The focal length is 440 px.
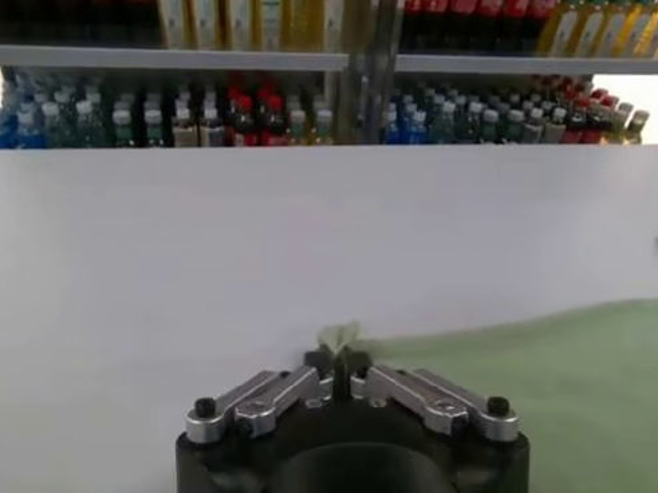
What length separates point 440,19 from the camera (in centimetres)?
109.7

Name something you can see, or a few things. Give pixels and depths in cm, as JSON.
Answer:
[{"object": "cloth", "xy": [591, 387], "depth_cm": 23.5}]

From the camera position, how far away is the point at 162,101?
1128 millimetres

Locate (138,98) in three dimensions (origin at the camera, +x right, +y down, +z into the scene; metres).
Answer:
(-0.497, -0.385, 1.132)

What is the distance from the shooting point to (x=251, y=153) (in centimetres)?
41.8

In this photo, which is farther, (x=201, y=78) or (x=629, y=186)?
(x=201, y=78)

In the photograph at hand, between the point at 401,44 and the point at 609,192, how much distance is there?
829 millimetres

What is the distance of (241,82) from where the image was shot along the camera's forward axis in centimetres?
119.4

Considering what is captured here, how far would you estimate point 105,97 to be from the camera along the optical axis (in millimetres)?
1106

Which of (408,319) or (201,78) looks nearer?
(408,319)

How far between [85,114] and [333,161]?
85.8 cm

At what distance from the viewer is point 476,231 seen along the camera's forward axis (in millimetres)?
348

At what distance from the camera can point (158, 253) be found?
29.0 centimetres

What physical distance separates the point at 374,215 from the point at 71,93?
1039 mm

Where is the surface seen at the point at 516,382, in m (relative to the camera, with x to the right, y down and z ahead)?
(0.098, 0.071, 0.234)

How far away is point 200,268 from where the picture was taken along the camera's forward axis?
0.930 feet

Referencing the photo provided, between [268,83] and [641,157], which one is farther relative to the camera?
[268,83]

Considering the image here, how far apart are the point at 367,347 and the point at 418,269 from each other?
0.261ft
